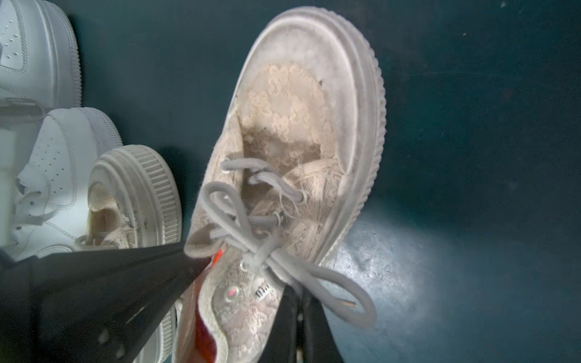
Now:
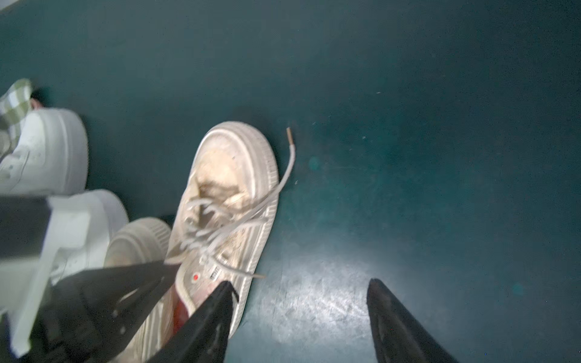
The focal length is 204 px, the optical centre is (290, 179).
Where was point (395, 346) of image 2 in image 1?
on the gripper
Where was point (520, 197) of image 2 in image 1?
out of view
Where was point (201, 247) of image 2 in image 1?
moved
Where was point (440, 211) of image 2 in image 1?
out of view
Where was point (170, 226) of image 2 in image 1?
[169, 159]
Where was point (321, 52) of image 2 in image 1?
out of view
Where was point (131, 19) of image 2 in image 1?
out of view
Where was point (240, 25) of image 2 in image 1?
out of view
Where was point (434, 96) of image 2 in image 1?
out of view
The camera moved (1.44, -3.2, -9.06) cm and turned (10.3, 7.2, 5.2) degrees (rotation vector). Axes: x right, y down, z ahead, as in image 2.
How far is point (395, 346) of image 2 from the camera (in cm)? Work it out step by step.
Match in image 1: it moves with the camera, so can't triangulate
Depth by eye ≈ 7.7 cm
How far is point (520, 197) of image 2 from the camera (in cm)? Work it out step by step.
Match in image 1: out of view, so can't triangulate
Depth by eye ≈ 17.9 cm
